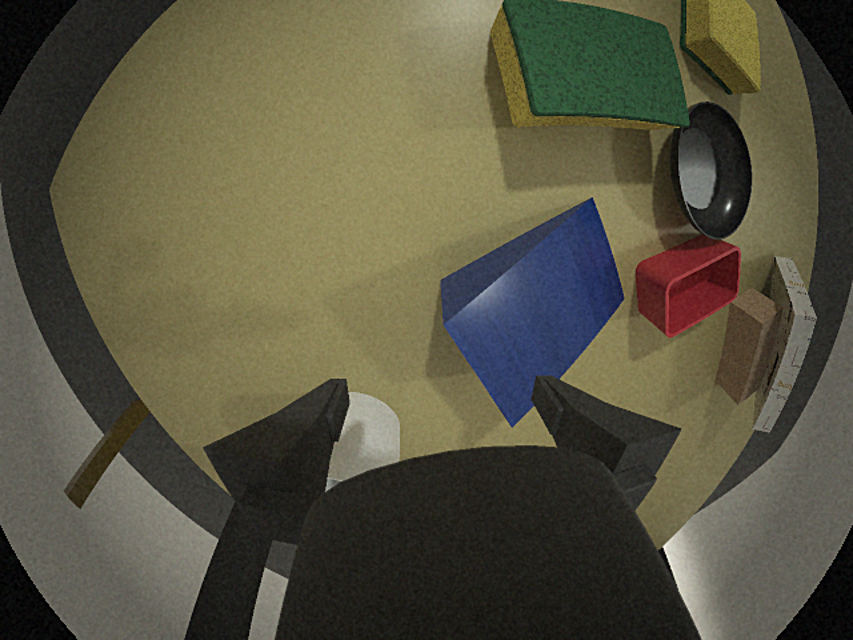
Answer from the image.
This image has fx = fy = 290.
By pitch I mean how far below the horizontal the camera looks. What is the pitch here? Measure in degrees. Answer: 63 deg
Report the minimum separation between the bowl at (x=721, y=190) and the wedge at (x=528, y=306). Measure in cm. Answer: 5.6 cm
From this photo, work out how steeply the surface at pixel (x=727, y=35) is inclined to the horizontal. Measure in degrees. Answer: 0 deg
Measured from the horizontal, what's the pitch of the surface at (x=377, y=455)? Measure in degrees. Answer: 88 deg
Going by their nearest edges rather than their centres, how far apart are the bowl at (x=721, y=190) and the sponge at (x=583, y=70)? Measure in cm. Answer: 0.5 cm
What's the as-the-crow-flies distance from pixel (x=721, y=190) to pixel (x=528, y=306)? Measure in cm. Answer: 19.3 cm
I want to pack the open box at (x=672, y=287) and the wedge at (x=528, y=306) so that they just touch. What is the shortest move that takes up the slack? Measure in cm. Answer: 1.2 cm
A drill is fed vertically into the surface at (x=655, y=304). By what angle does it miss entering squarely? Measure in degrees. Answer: 90 deg
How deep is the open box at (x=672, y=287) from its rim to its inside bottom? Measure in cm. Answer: 3.2 cm
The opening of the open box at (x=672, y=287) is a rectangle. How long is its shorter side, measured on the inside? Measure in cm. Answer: 3.9 cm
